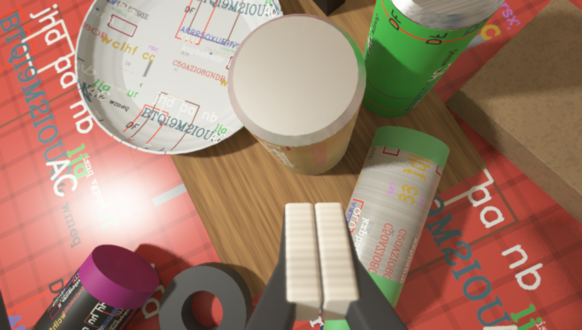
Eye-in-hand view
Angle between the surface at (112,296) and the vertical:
60 deg
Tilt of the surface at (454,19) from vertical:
45 deg
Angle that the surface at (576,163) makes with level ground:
0 deg
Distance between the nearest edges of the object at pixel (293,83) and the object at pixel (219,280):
9cm
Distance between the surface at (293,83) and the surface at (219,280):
16cm
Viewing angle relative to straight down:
11 deg
